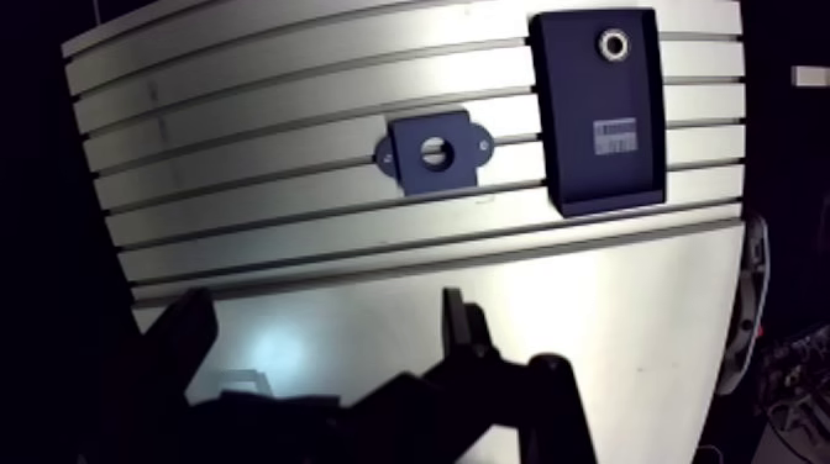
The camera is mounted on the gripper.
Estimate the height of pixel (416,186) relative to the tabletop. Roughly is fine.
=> Its height is 2cm.
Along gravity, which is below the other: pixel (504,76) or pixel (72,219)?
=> It's pixel (504,76).
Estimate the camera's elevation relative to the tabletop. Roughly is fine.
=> It's 48cm up.
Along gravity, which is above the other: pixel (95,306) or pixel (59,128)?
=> It's pixel (95,306).
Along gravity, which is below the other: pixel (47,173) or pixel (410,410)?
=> Pixel (47,173) is lower.
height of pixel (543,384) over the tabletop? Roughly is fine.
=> Its height is 39cm.
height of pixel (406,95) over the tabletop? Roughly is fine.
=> Its height is 0cm.
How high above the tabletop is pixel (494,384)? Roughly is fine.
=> Its height is 38cm.
